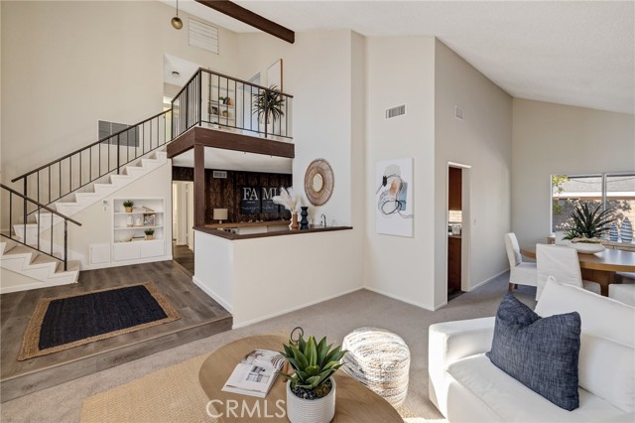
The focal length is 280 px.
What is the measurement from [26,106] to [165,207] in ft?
10.1

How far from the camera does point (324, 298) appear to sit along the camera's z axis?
4.17 m

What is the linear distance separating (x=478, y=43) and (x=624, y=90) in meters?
2.19

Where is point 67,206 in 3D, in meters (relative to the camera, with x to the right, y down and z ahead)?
(-4.76, -0.10, 5.31)

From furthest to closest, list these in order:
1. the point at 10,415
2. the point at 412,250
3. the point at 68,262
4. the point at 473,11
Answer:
the point at 68,262 > the point at 412,250 > the point at 473,11 > the point at 10,415

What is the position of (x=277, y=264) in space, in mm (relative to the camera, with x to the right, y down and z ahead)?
(-531, 702, 3682)

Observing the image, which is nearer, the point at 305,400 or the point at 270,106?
the point at 305,400

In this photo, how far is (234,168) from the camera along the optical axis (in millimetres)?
7031

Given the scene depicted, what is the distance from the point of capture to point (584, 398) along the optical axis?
144cm

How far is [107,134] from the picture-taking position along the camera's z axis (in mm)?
6277

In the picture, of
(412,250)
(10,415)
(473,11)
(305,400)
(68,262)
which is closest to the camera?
(305,400)

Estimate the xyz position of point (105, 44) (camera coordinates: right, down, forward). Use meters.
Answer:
(-4.72, -3.73, 6.21)

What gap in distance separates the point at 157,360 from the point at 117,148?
552cm

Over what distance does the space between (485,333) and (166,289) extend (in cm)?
423

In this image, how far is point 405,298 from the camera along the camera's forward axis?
414 cm

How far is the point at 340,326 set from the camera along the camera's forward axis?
3316 mm

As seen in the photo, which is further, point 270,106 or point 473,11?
point 270,106

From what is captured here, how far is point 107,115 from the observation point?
6.27 metres

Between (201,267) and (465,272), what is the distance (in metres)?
4.29

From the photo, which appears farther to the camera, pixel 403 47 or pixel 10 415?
pixel 403 47

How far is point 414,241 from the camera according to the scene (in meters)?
4.05

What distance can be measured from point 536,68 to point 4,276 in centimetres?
819

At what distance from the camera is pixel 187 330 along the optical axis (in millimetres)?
2967
